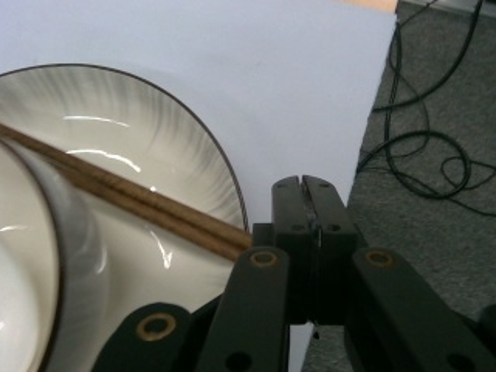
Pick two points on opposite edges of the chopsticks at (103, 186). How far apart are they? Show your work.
Real size: about 1.2 cm
Endpoints: (99, 196), (110, 173)
Apparent size = sqrt((110 - 99)^2 + (196 - 173)^2) = 25 px
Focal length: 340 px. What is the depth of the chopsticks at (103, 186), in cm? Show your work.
Depth = focal length * real size / apparent size = 340 * 1.2 / 25 = 16.3 cm
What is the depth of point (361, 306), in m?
0.068
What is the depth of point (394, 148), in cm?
85.8
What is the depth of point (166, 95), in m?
0.158
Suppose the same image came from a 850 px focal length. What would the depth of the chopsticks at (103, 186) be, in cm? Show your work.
Depth = focal length * real size / apparent size = 850 * 1.2 / 25 = 40.8 cm
